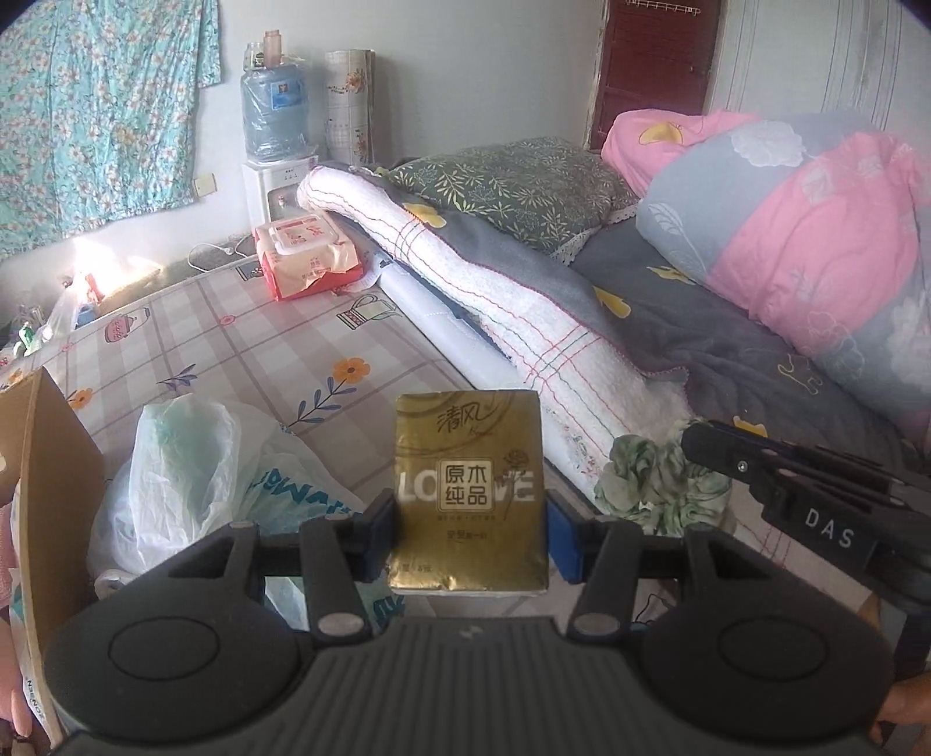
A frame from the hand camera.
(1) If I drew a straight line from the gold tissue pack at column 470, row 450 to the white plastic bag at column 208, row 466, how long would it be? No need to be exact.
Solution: 16 centimetres
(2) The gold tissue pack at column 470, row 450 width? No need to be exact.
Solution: 5 centimetres
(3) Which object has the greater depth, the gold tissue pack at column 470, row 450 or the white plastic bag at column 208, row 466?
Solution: the white plastic bag
